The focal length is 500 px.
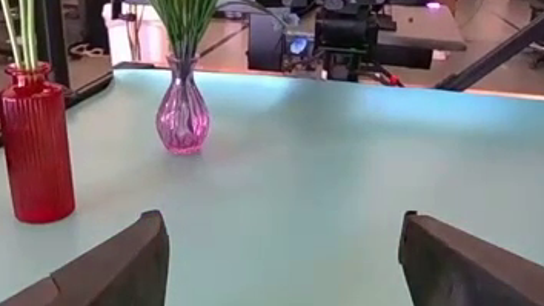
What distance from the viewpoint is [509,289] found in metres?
0.07

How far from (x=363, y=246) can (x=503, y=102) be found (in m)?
0.42

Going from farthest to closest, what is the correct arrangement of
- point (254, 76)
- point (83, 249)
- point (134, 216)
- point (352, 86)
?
point (254, 76) → point (352, 86) → point (134, 216) → point (83, 249)

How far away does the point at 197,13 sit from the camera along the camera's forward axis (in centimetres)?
49.8

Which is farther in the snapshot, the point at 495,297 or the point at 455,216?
the point at 455,216

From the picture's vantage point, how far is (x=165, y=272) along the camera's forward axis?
100 mm

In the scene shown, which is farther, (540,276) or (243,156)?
(243,156)

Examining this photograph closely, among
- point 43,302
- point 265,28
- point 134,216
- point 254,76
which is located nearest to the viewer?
point 43,302

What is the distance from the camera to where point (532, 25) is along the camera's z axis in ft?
2.27

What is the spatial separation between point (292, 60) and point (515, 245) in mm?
704

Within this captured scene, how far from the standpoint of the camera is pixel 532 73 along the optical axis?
451.6 cm

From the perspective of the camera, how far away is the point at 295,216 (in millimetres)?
457

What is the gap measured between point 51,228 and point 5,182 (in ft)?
0.35

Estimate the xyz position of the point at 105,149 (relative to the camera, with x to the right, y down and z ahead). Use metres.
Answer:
(-0.192, -0.004, 0.562)

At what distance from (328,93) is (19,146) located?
0.49 meters

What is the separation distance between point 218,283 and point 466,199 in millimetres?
276

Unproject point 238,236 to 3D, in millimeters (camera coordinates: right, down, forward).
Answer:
(-29, 70, 423)

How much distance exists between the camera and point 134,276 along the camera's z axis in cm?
8.0

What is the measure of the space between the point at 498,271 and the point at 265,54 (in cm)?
102.4

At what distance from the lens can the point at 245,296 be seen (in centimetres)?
35.6

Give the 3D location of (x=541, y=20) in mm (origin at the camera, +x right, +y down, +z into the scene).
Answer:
(363, -179, 686)

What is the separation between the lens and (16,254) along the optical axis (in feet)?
1.24

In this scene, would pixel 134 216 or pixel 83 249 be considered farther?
pixel 134 216
